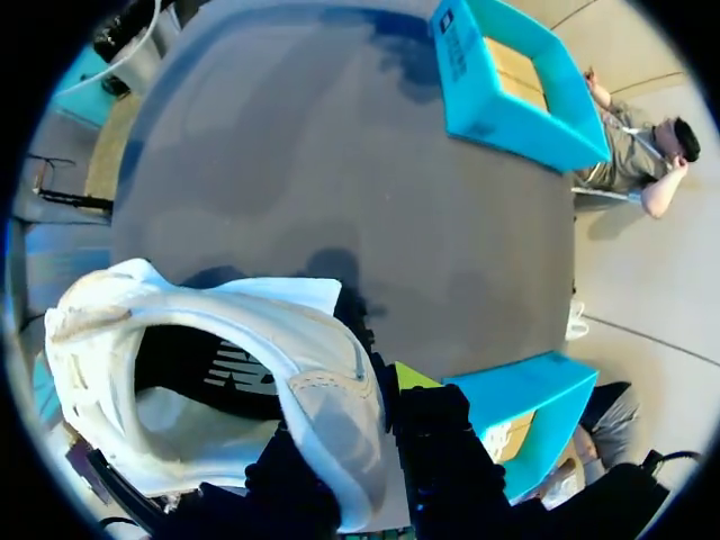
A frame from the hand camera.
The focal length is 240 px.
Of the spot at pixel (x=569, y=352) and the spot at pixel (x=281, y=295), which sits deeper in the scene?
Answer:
the spot at pixel (x=569, y=352)
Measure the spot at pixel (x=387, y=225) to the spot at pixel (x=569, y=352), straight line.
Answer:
about 56.0 centimeters
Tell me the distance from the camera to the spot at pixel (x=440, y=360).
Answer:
about 36.2 centimeters
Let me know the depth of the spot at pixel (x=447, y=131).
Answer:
about 31.7 centimeters
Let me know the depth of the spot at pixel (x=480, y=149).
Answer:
about 33.0 centimeters
